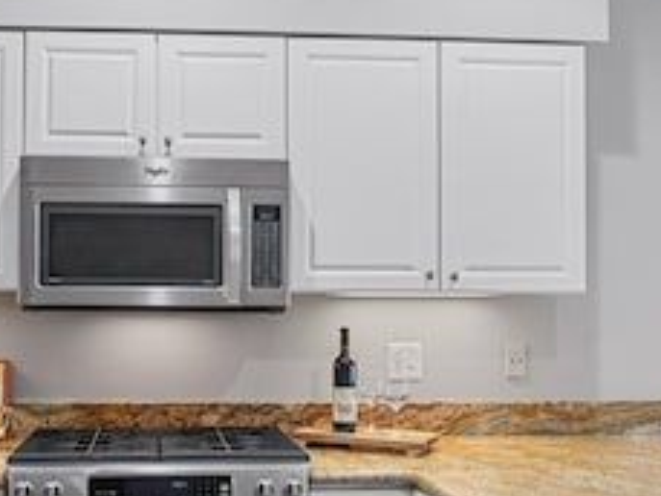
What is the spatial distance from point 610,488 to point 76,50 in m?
1.77

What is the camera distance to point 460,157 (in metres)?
2.97

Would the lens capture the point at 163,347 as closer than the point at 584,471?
No

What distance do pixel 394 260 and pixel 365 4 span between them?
73 centimetres

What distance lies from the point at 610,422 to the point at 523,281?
2.07ft

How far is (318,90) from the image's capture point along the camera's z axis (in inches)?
114

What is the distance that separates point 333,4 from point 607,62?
1.00 metres

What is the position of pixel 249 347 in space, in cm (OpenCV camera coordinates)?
(-26, 31, 314)

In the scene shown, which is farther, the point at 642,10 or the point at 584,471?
the point at 642,10

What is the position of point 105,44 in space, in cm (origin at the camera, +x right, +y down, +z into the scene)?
(-63, -56, 281)

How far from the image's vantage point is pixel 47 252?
106 inches

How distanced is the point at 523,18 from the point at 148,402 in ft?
5.14

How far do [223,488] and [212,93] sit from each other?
1.10 m

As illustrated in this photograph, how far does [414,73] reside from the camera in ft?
9.69

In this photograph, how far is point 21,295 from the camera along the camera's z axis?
269 centimetres

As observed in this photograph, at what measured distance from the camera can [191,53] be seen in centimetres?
285

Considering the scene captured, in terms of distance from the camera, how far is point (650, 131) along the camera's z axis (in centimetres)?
339

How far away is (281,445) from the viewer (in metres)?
2.71

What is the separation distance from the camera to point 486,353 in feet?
10.7

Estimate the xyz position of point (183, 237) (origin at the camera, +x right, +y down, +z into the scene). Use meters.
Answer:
(-0.41, -0.03, 2.76)
